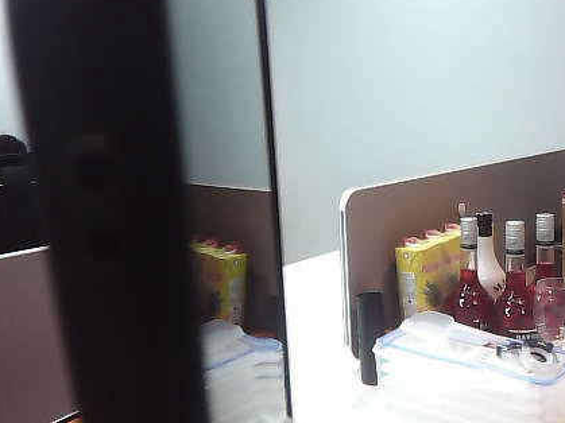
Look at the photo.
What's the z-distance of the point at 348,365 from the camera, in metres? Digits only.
1.180
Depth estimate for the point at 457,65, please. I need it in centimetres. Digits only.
243.9
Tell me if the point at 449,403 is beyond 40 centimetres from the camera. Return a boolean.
True
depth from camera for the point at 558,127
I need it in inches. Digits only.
85.6
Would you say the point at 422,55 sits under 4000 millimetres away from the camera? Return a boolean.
True
